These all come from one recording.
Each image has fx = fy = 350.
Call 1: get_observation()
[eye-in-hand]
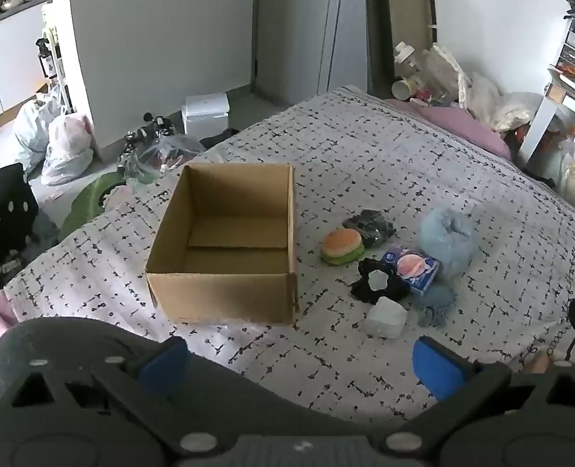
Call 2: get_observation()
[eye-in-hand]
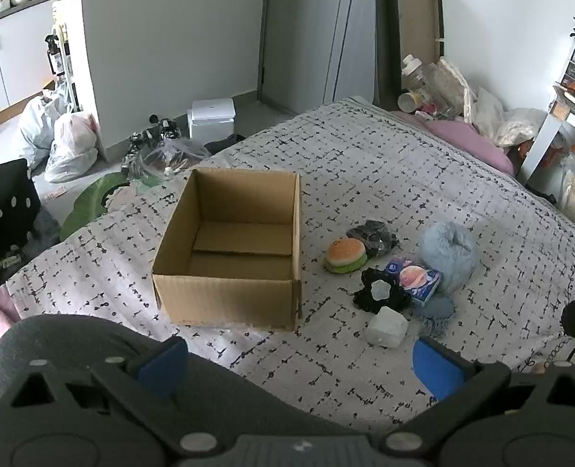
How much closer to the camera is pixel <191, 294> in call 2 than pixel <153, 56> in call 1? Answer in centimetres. 94.0 cm.
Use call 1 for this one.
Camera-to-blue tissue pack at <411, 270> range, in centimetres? 41.3 cm.
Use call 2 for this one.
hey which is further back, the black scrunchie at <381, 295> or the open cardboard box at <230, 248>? The open cardboard box.
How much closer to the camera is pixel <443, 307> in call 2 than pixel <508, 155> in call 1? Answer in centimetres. 31.4 cm.
